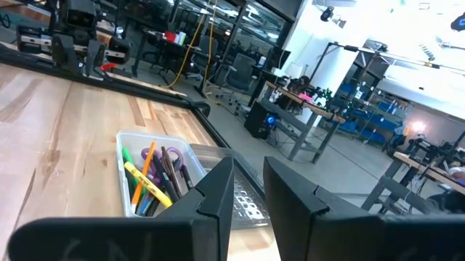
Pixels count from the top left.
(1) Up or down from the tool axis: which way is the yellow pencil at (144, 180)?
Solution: Down.
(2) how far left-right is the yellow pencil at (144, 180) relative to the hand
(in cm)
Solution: Left: 13.0 cm.
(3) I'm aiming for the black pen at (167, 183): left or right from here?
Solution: Left.
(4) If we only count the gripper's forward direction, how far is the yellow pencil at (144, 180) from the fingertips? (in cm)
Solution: Roughly 18.3 cm.
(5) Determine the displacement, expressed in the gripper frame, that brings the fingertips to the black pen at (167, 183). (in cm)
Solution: Left: 10.4 cm, down: 14.0 cm and forward: 20.0 cm.
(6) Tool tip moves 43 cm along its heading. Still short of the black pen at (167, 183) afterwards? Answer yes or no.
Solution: No.
